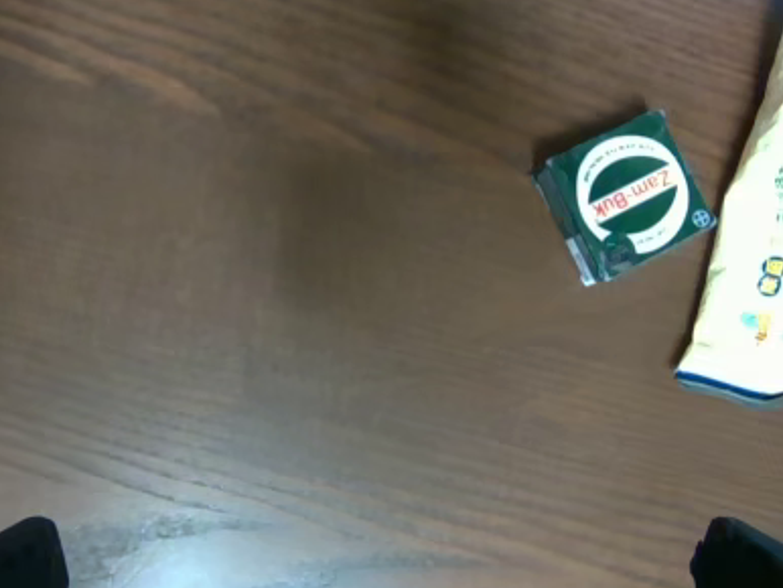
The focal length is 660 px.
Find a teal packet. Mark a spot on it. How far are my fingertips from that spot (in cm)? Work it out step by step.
Where the fingertips would meet: pixel (367, 557), depth ≈ 9.5 cm
Teal packet: pixel (619, 189), depth ≈ 30.4 cm
Forward = object depth - fingertip depth = 30.4 - 9.5 = 20.9 cm
Right of the fingertips ≈ 11.5 cm
Down from the fingertips ≈ -9.6 cm
Total distance = sqrt(forward^2 + right^2 + down^2) = sqrt(20.9^2 + 11.5^2 + (-9.6)^2) = 25.7 cm
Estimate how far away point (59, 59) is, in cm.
30.0
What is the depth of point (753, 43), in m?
0.347
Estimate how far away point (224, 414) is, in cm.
30.0
